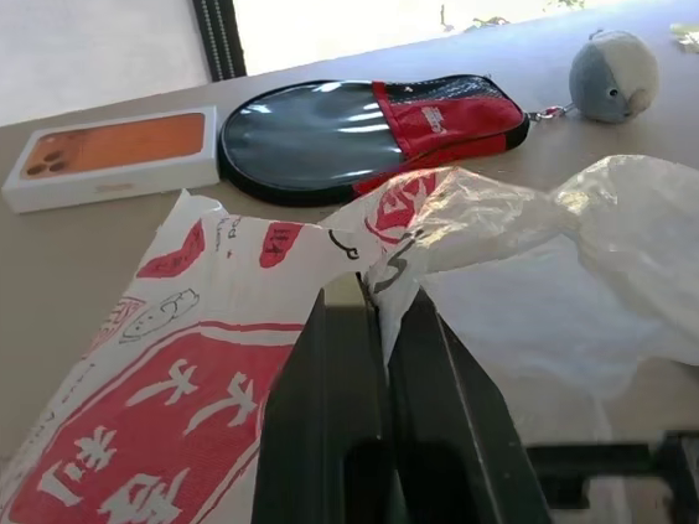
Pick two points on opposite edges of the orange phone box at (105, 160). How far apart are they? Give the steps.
Physical span ~ 18.5 cm
Opposite edges: (9, 175), (216, 144)
Apparent span = sqrt((216 - 9)**2 + (175 - 144)**2) = 209 px
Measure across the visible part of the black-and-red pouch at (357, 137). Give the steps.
Physical span ~ 26.6 cm
Opposite edges: (221, 156), (527, 115)
Apparent span = sqrt((527 - 221)**2 + (156 - 115)**2) = 309 px
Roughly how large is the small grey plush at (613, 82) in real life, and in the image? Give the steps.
Physical span ~ 7.4 cm
Opposite edges: (608, 123), (621, 31)
Apparent span = sqrt((621 - 608)**2 + (123 - 31)**2) = 93 px
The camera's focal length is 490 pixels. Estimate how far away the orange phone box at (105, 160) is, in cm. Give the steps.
Distance from the camera = focal length * physical span / apparent span = 490 * 18.5 / 209 = 43.4 cm
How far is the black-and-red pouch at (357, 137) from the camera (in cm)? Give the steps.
Distance from the camera = focal length * physical span / apparent span = 490 * 26.6 / 309 = 42.2 cm
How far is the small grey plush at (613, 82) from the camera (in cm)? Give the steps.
Distance from the camera = focal length * physical span / apparent span = 490 * 7.4 / 93 = 39.0 cm
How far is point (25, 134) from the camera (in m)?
0.525
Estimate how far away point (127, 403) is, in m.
0.135
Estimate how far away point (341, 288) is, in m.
0.081
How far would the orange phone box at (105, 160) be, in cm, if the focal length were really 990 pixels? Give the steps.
Distance from the camera = focal length * physical span / apparent span = 990 * 18.5 / 209 = 87.6 cm
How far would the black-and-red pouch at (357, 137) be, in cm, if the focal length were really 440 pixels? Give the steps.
Distance from the camera = focal length * physical span / apparent span = 440 * 26.6 / 309 = 37.9 cm
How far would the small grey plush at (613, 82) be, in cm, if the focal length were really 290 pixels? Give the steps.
Distance from the camera = focal length * physical span / apparent span = 290 * 7.4 / 93 = 23.1 cm
